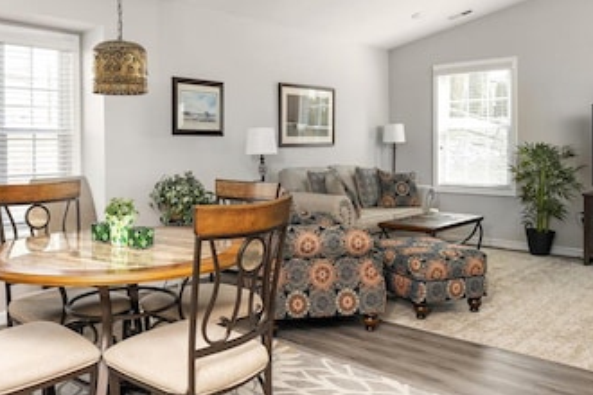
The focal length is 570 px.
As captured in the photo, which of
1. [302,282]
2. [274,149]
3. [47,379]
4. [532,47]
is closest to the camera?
[47,379]

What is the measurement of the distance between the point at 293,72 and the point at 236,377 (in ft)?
15.3

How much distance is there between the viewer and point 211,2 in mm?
5159

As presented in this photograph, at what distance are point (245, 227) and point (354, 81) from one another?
18.4 ft

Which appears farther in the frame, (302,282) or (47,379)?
(302,282)

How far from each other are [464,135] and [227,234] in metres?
5.99

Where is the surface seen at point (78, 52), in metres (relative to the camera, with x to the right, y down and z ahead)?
(-1.81, -1.20, 4.50)

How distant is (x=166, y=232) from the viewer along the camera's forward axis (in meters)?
3.04

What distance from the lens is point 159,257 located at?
2.35 meters

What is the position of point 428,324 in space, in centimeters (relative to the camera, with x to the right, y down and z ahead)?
(91, 87, 414)

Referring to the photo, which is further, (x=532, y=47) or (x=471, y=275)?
(x=532, y=47)

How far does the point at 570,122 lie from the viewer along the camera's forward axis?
6.60 metres

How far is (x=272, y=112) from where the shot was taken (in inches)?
238

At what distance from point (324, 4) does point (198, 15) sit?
1.34 meters

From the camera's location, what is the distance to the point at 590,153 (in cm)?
649

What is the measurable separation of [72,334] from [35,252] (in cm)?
46

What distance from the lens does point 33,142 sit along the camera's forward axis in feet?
14.1

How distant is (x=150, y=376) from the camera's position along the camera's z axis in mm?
2062

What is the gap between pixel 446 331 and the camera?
4.00 metres

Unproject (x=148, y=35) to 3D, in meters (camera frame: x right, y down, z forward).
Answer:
(-1.26, -1.39, 4.66)

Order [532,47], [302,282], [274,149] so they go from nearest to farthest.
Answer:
[302,282] < [274,149] < [532,47]

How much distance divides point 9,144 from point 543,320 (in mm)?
4126

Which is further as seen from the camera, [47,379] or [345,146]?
[345,146]
